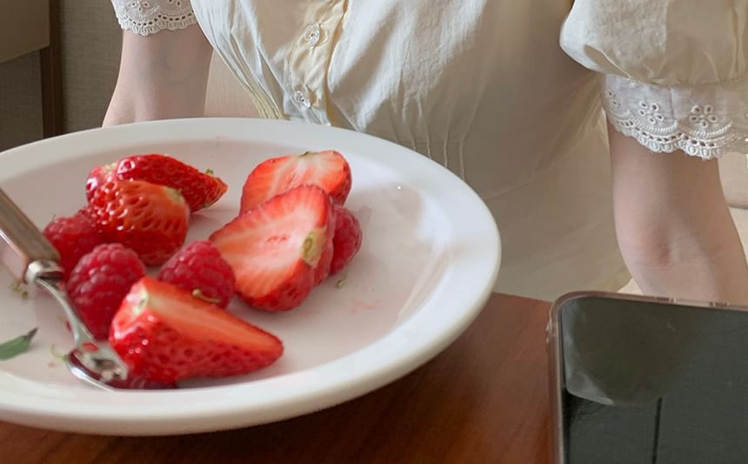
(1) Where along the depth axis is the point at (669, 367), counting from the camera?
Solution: Approximately 33.7 centimetres
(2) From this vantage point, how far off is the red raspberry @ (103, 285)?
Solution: Approximately 35.1 centimetres
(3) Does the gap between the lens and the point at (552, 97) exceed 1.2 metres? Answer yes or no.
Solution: No
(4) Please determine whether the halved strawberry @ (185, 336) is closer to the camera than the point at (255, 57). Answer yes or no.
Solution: Yes
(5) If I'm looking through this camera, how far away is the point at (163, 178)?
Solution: Approximately 40.3 centimetres
